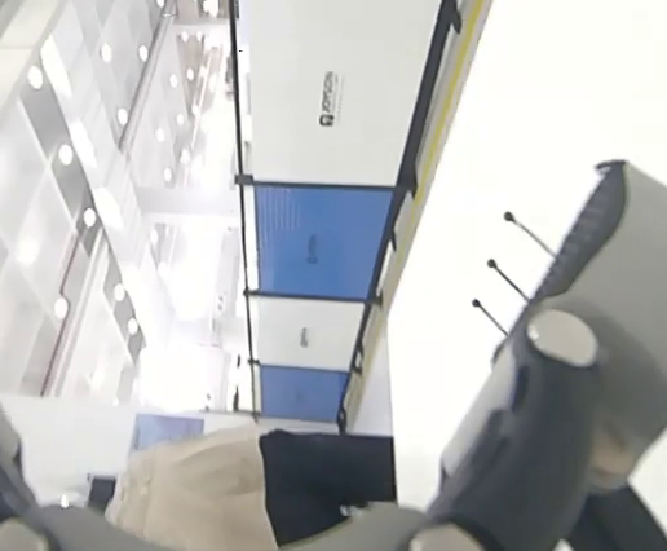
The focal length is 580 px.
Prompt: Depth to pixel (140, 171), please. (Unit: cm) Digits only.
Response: 543.9

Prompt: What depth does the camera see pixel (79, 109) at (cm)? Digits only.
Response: 470.6

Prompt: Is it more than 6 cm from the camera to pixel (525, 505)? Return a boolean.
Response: True

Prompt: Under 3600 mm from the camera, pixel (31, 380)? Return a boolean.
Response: False

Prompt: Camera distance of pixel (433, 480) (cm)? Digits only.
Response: 72.2

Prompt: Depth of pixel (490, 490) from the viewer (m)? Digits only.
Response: 0.075

